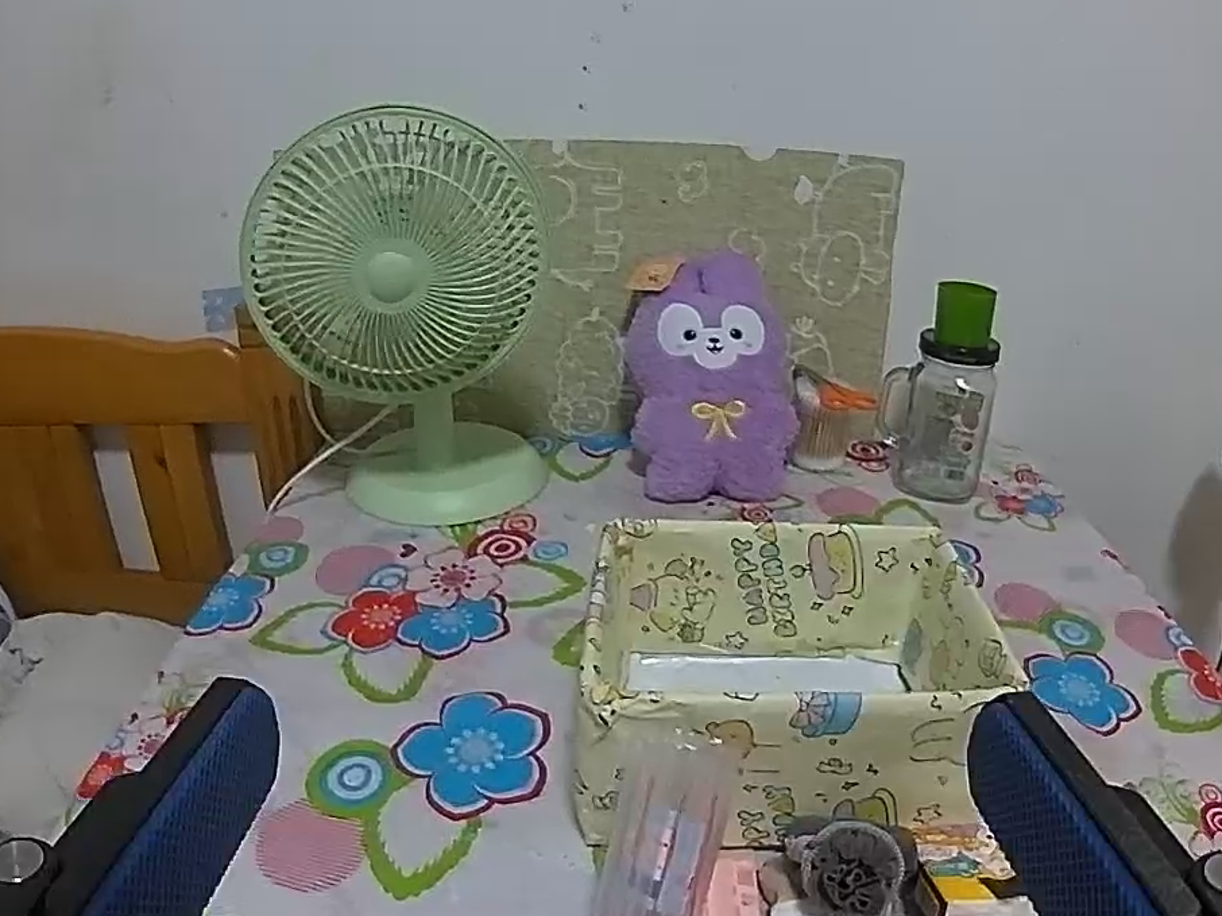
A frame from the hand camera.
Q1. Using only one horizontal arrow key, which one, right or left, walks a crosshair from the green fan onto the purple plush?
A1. right

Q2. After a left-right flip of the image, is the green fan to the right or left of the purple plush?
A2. right

